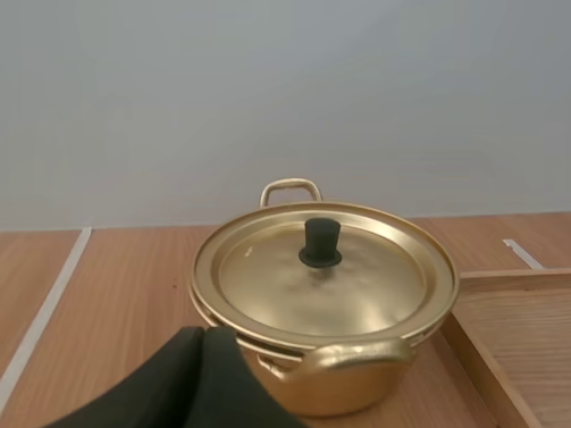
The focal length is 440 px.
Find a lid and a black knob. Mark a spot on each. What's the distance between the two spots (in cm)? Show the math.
Lid: at (305, 276), depth ≈ 27.5 cm
Black knob: at (318, 253), depth ≈ 28.3 cm
Gap across the image ≈ 1.6 cm
Depth gap = 28.3 − 27.5 = 0.8 cm
Straight-line distance = √(gap across the image² + depth gap²) = √(1.6² + 0.8²) = 1.8 cm
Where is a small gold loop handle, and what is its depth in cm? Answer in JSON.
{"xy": [286, 183], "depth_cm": 36.7}
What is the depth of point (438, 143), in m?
0.465
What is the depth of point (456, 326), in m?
0.320
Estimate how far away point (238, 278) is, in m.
0.281
